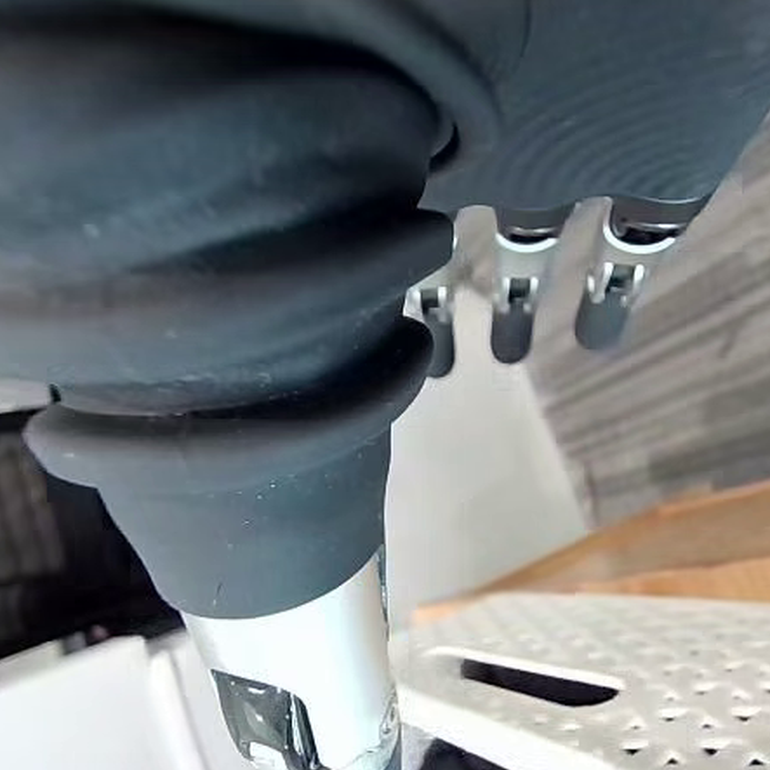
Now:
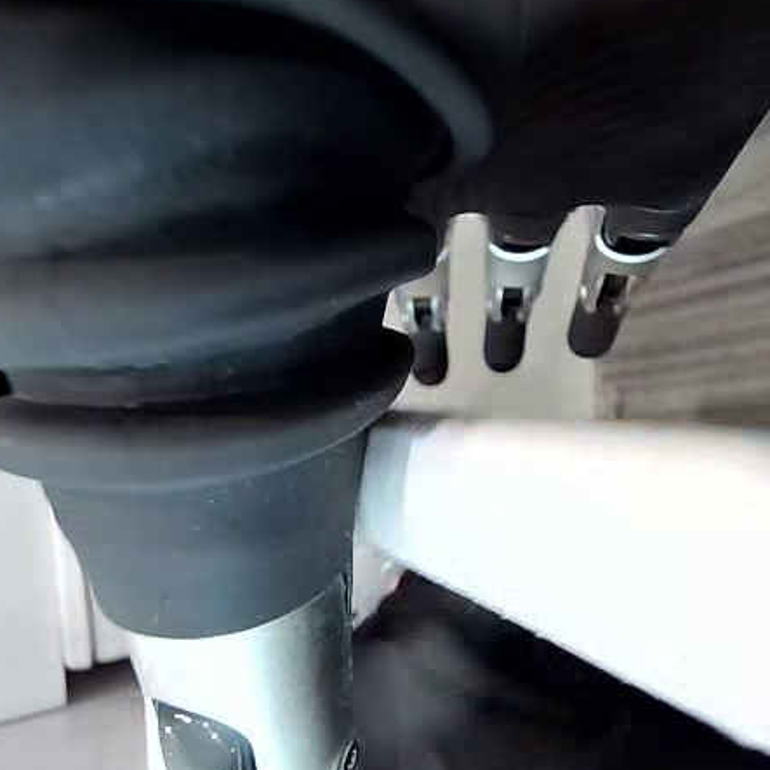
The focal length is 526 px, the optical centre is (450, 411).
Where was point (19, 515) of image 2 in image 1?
[132, 730]
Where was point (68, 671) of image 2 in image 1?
out of view
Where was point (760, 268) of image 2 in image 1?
[656, 346]
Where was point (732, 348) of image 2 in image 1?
[658, 411]
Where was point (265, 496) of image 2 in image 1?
on the gripper
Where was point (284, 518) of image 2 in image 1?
on the gripper
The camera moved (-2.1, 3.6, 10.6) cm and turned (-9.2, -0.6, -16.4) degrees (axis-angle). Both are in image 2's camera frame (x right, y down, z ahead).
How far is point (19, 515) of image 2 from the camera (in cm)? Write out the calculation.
Same point in image 1: (132, 730)
Lens distortion: small
Without the rotation = (132, 730) rotated by (9.2, 0.6, 16.4) degrees = (100, 532)
Shift in x = 100 - 19 = 81 px
Pixels from centre = 100 - 450 = -350 px
Depth = (focal length × move right - pixels from centre × move ahead) / shift = (526 × (-2.1) - (-350) × 10.6) / 81 = (-1104.6 - (-3710)) / 81 = 2605.4 / 81 = 32.2 cm
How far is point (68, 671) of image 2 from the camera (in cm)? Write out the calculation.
Same point in image 1: out of view, so can't triangulate
Depth by eye ≈ 35.5 cm
